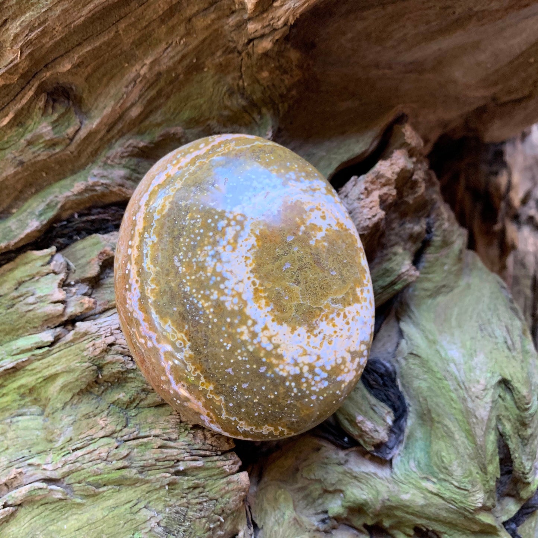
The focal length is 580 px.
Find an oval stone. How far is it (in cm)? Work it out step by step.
Location: (244, 287)
Edges: (198, 141), (286, 436)
Apparent span = √((286 - 198)² + (436 - 141)²) = 308 px
Physical span ≈ 6.6 cm
Depth = focal length × physical span / apparent span = 580 × 6.6 / 308 = 12.4 cm
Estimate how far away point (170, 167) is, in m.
0.132
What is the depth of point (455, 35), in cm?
15.1
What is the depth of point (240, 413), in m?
0.125
